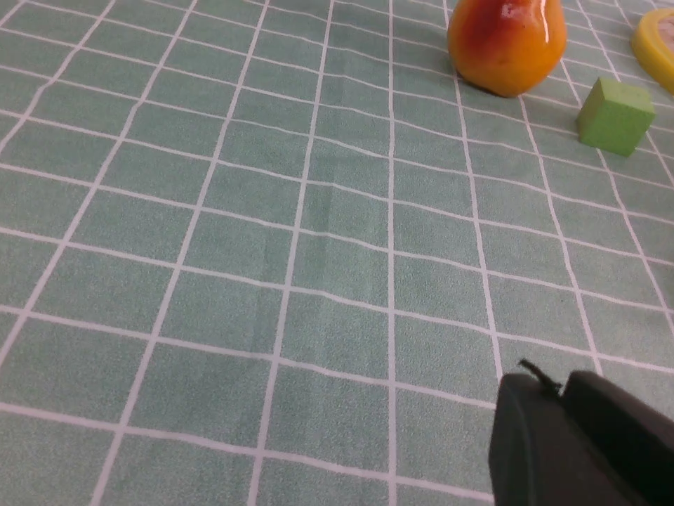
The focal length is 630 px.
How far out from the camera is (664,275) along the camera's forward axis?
361mm

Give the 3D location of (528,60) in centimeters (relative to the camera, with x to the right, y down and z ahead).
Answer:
(12.5, -12.6, 42.6)

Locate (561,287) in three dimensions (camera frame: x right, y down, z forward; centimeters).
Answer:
(11.4, 1.8, 33.1)

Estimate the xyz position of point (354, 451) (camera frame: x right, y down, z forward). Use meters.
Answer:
(0.006, 0.072, 0.231)

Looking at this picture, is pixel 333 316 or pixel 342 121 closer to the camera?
pixel 333 316

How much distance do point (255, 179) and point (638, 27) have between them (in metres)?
0.45

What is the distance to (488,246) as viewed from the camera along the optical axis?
341mm

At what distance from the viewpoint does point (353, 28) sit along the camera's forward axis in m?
0.49

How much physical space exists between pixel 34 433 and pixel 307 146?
217 millimetres

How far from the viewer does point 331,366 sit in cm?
25.7

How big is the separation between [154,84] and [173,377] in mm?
205

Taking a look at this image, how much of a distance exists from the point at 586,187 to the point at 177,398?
29.4 centimetres

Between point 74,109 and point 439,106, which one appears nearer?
point 74,109

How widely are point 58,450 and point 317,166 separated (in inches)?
8.07

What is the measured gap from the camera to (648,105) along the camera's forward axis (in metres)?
0.43

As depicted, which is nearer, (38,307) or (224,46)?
(38,307)

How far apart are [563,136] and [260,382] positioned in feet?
1.00

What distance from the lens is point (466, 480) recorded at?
235 mm

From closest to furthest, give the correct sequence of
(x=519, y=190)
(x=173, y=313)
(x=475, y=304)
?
(x=173, y=313)
(x=475, y=304)
(x=519, y=190)

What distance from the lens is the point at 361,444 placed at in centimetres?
23.4

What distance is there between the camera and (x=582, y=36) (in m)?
0.59

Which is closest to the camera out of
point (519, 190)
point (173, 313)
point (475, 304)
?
point (173, 313)

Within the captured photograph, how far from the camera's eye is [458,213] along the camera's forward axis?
355 mm
